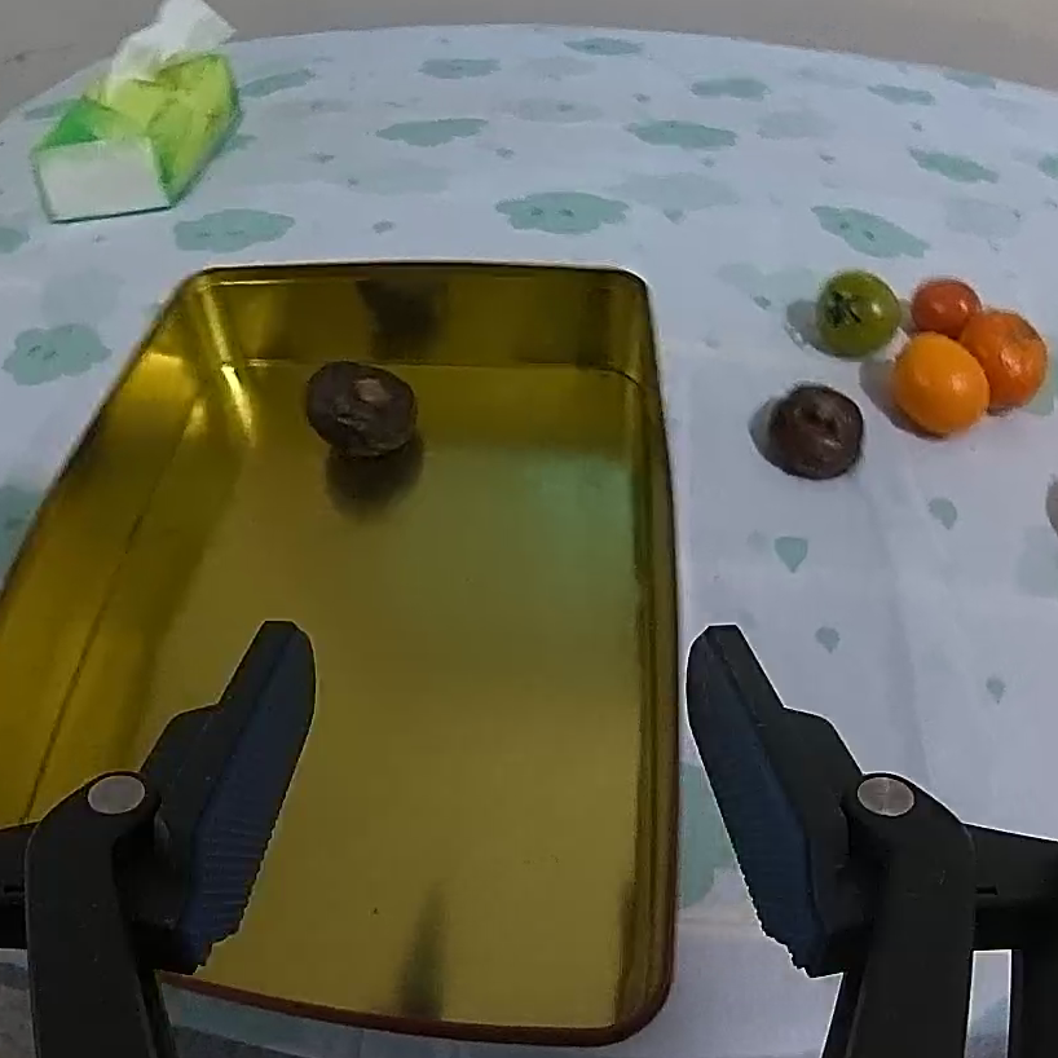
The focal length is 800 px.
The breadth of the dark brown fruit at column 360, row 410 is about 4 cm.
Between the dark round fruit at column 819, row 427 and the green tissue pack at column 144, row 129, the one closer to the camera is the dark round fruit.
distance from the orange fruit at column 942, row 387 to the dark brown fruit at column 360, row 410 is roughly 21 cm
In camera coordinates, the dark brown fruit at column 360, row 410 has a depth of 26 cm.
